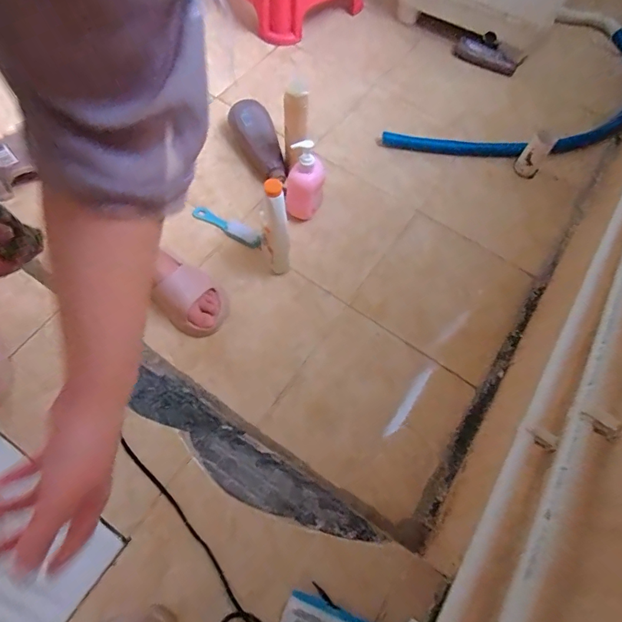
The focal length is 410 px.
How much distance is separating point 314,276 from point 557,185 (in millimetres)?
644

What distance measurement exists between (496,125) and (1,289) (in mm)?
1155

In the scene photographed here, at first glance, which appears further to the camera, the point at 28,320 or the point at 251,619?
the point at 28,320

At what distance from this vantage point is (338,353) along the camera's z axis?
77.9 centimetres

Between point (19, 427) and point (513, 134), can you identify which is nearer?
point (19, 427)

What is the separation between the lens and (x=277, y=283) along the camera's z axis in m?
0.837

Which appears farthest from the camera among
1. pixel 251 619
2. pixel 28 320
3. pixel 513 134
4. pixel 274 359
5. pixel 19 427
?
pixel 513 134

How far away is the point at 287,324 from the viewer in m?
0.801

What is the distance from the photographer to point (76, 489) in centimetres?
25.7

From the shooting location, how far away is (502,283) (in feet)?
2.859

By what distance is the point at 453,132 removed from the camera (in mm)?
1087

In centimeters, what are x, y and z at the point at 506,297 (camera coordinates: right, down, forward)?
(40.7, -2.9, 86.0)

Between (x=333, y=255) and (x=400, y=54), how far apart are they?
2.477ft

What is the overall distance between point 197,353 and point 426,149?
0.716 meters

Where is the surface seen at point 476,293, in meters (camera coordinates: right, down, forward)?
(0.347, -0.038, 0.862)

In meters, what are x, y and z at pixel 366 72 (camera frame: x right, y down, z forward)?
(0.155, -0.674, 1.163)

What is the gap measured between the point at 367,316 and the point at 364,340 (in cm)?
5.1

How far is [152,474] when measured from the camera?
21.07 inches

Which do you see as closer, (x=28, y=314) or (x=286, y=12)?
(x=28, y=314)

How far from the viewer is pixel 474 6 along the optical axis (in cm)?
106.0

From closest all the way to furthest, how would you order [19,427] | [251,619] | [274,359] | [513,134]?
[251,619], [19,427], [274,359], [513,134]

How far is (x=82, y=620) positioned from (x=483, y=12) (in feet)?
4.715

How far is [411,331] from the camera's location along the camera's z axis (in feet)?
2.649
